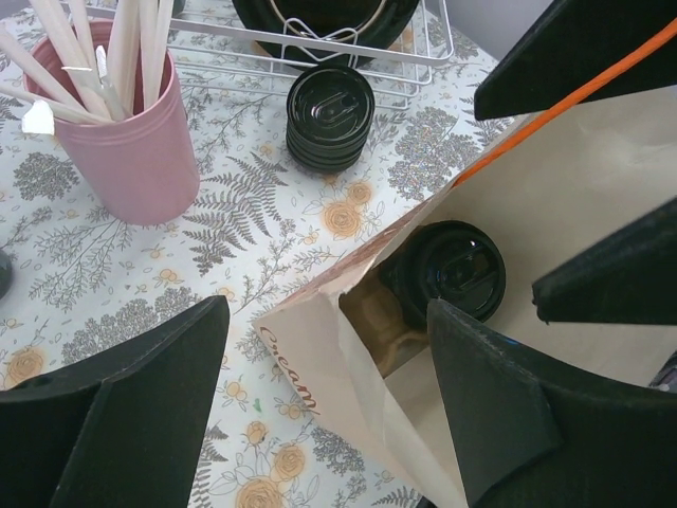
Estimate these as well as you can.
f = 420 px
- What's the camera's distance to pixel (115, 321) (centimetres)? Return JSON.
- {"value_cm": 39}
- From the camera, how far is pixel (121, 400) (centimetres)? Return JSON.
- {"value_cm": 8}
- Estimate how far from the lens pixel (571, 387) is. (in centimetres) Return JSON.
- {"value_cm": 7}
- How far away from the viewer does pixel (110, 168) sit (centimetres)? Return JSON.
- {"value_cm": 34}
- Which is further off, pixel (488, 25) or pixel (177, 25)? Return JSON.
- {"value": "pixel (488, 25)"}
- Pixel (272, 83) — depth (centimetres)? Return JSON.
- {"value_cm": 52}
